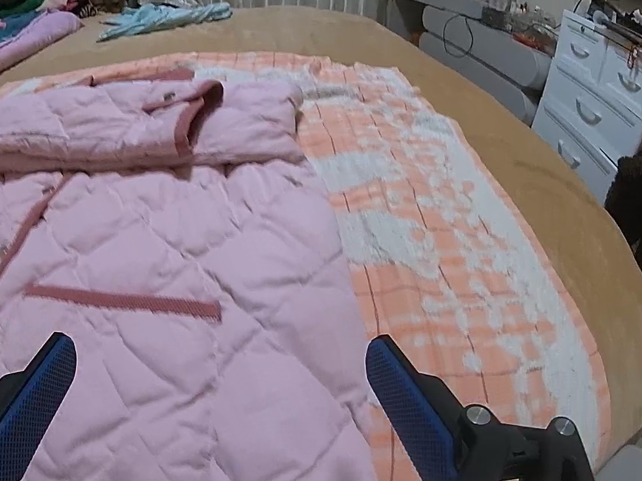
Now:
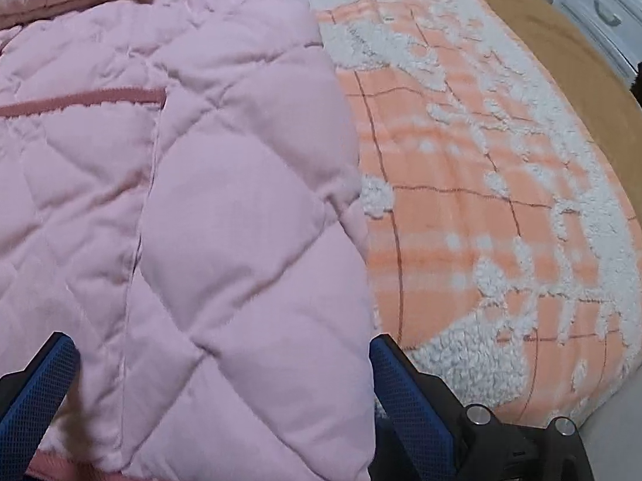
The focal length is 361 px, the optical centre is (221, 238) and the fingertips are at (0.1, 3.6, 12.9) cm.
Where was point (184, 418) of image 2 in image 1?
out of view
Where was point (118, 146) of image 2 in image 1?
[191, 362]
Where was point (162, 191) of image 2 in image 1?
[227, 400]
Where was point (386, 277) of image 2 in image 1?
[382, 450]
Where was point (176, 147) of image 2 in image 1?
[234, 361]
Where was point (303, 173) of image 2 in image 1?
[329, 386]
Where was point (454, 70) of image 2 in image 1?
[447, 253]
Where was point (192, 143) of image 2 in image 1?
[247, 360]
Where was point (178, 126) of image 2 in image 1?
[235, 343]
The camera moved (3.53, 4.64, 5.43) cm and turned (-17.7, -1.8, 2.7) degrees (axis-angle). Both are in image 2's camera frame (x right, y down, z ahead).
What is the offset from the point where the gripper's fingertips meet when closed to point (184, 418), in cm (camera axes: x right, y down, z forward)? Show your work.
Match in image 1: out of view, so can't triangulate
Estimated depth ≈ 10.1 cm
Right of the camera ≈ -1.2 cm
Down from the camera ≈ 5.6 cm
From the fingertips = (right, down, depth) − fingertips = (-1.2, 5.6, 10.1) − (0.1, 3.6, 12.9) = (-1.3, 2.0, -2.8) cm
If I closed now, would that point be between the fingertips? maybe
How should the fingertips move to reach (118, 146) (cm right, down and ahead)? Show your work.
Match in image 1: (191, 362)
Lens distortion: too large to triangulate
Estimated depth ≈ 14.9 cm
Right of the camera ≈ -4.5 cm
Down from the camera ≈ -4.0 cm
From the fingertips = (right, down, depth) − fingertips = (-4.5, -4.0, 14.9) − (0.1, 3.6, 12.9) = (-4.6, -7.6, 2.0) cm
If I closed now, would that point be between the fingertips? no
